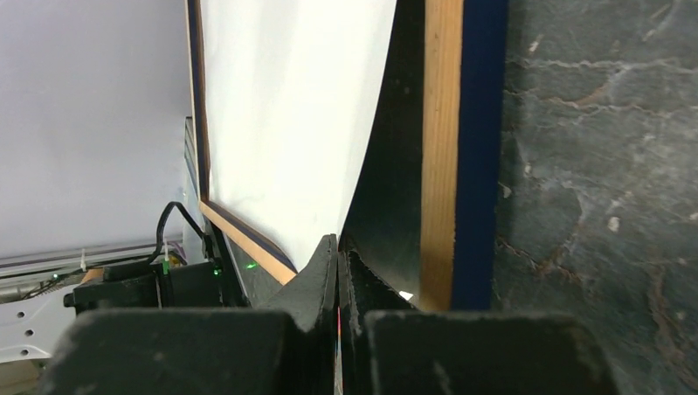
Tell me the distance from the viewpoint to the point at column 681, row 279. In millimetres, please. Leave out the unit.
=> 84
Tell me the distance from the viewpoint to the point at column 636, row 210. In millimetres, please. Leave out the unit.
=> 91
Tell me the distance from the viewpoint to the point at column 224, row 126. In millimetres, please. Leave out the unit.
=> 395
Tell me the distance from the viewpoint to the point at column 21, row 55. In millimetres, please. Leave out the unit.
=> 469
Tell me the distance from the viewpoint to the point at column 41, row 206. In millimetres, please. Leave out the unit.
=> 608
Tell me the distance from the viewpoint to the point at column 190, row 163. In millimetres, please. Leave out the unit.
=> 624
